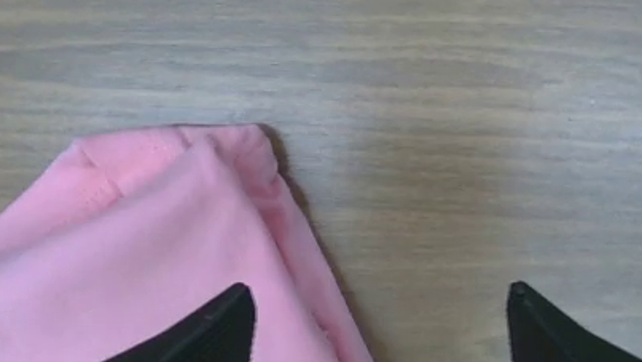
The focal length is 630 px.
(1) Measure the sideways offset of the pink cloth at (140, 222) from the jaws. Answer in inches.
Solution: left by 3.0
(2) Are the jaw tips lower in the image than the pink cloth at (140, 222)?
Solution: yes
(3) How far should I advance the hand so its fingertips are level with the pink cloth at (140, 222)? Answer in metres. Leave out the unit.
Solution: 0.046
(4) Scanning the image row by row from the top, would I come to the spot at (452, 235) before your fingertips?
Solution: yes
